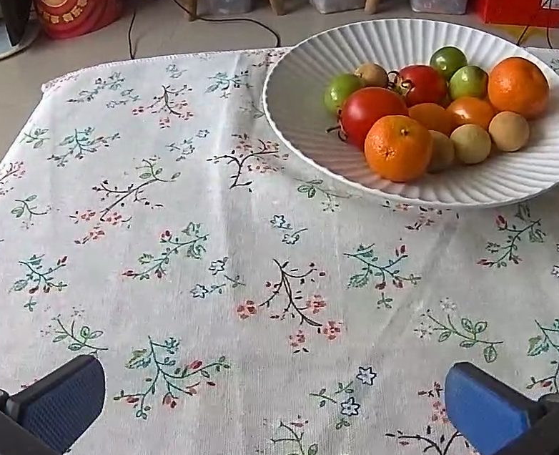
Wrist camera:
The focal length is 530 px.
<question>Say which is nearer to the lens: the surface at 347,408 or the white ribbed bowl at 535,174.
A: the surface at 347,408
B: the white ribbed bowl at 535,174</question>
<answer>A</answer>
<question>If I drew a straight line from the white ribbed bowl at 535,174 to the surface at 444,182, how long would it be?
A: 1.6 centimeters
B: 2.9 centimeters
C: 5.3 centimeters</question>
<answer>C</answer>
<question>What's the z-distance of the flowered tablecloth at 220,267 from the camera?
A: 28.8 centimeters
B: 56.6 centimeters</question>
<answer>A</answer>
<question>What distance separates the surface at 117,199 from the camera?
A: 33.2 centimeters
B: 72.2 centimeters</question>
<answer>A</answer>
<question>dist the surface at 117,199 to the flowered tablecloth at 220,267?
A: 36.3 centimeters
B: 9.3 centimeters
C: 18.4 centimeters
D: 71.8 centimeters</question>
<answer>B</answer>
